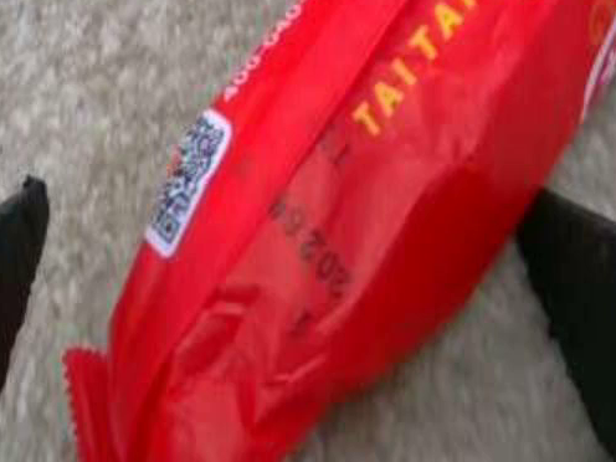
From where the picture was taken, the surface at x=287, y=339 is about 9.2 centimetres away.
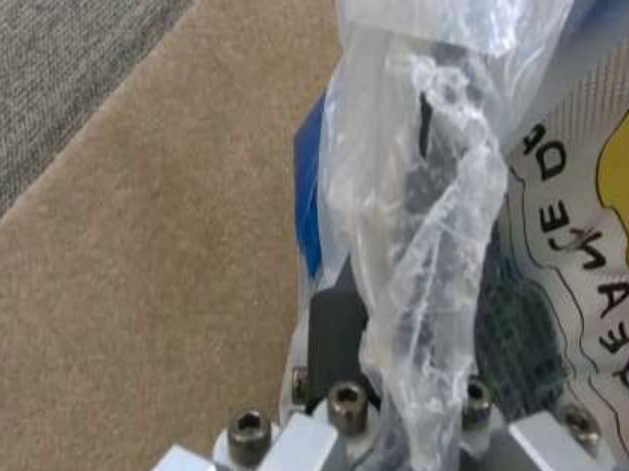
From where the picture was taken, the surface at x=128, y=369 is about 35.9 centimetres away.
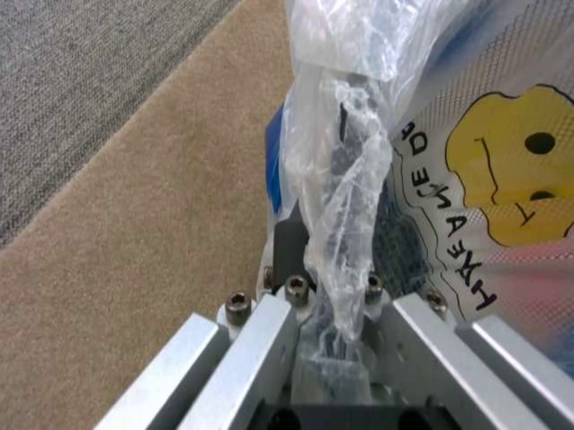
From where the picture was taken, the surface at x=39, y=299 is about 29.6 centimetres away.
